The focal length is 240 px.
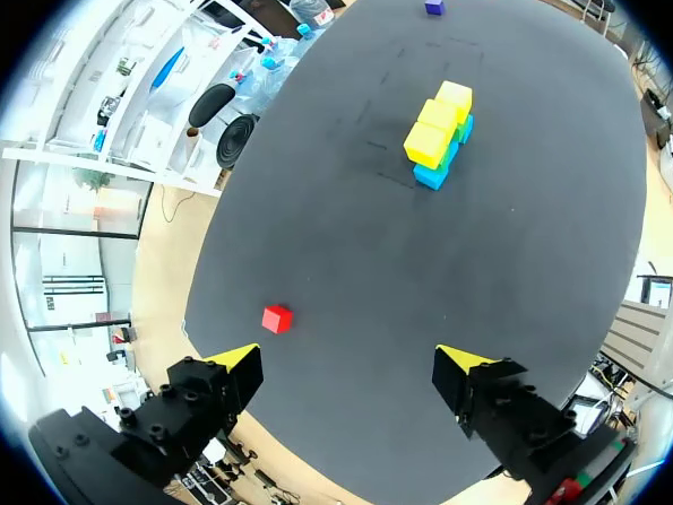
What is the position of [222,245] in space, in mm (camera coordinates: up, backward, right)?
(14, -417, -217)

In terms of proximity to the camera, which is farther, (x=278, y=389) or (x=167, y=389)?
(x=278, y=389)

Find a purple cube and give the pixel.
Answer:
(433,6)

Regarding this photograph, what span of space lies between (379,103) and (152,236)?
9.560 ft

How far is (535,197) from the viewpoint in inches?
8.05

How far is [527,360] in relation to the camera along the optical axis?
194 millimetres

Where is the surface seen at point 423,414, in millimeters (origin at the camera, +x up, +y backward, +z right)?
(-212, -245, 113)

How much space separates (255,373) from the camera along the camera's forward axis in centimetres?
9.4

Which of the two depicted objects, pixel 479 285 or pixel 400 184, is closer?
pixel 479 285

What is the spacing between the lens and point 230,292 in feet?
1.317

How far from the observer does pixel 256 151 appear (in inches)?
15.65

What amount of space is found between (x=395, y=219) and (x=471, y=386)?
24.0cm

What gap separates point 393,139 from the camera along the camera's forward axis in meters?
0.289

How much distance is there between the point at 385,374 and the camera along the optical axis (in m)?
0.273

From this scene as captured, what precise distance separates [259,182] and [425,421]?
45.2 centimetres

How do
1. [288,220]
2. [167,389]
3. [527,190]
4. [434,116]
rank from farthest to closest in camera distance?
[288,220], [527,190], [434,116], [167,389]

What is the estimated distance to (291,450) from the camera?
330mm

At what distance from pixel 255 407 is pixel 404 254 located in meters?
0.390
